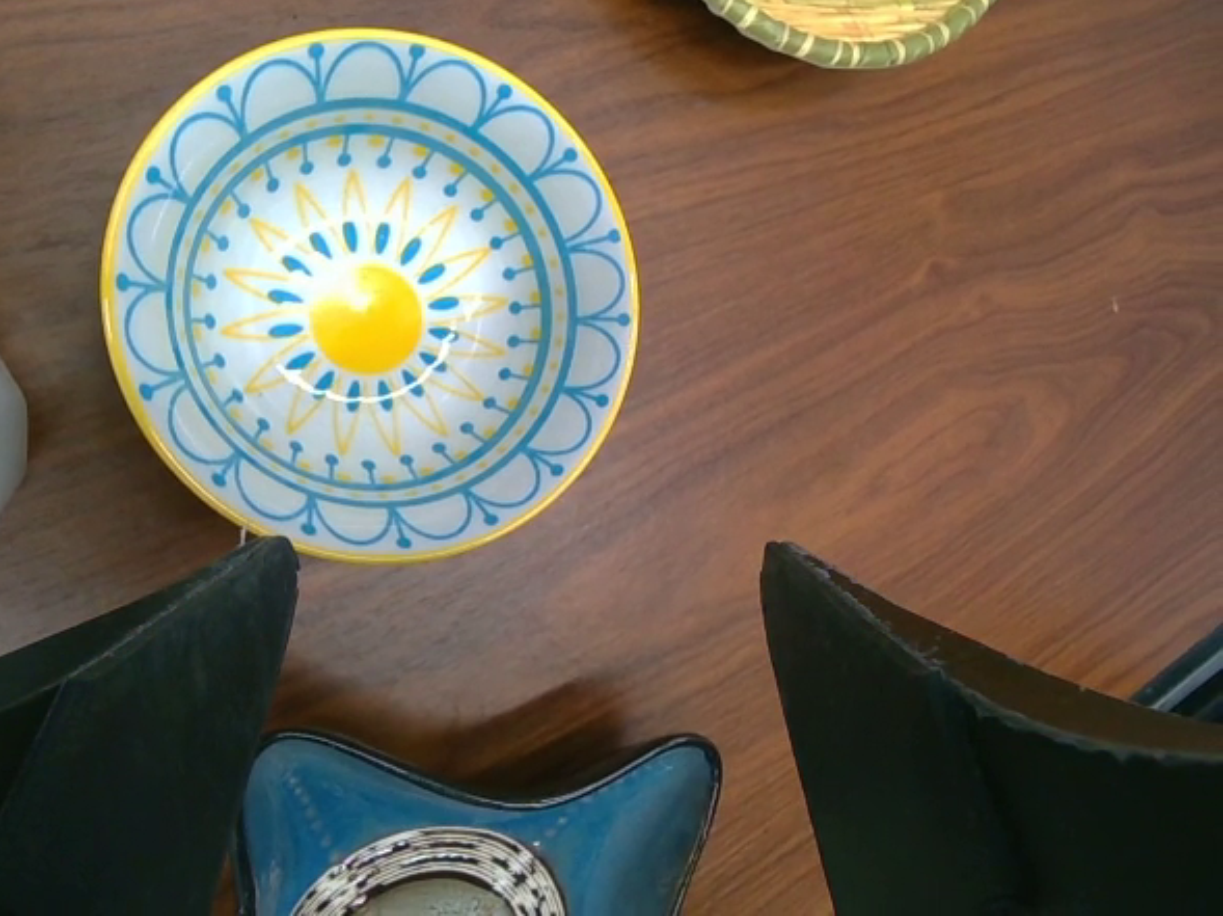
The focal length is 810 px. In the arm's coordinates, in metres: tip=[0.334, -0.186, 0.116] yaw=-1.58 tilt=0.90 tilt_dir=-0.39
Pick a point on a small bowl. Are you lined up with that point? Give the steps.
Small bowl: at (372, 273)
Spot straight below the gripper: (443, 519)
Error right in the picture ~ -0.010 m
Error up in the picture ~ 0.064 m
Picture right, in the arm's axes = (cos(yaw), sin(yaw)) = (cos(-1.58), sin(-1.58)) = (-0.009, -1.000)
Picture up, in the arm's axes = (-sin(yaw), cos(yaw)) = (1.000, -0.009)
Move = error right * picture right + error up * picture up = -0.010 * (-0.009, -1.000) + 0.064 * (1.000, -0.009) = (0.064, 0.009) m
New position = tip + move = (0.334, -0.186) + (0.064, 0.009) = (0.398, -0.177) m
Distance to move = sqrt(0.064**2 + 0.009**2) = 0.065 m
Lined up (within 0.02 m)? 0.065 >= 0.02, so no
